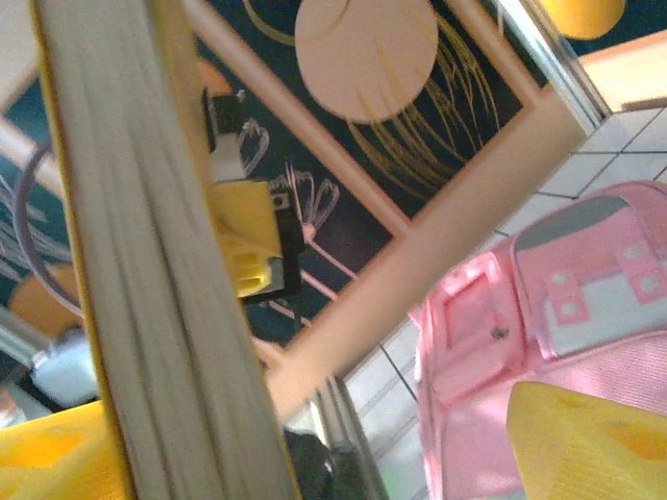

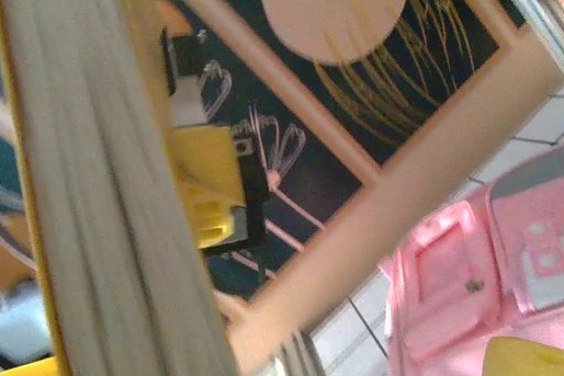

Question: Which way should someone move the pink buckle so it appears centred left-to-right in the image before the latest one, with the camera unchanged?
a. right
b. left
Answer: b

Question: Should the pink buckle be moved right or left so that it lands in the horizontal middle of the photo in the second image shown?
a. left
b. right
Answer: a

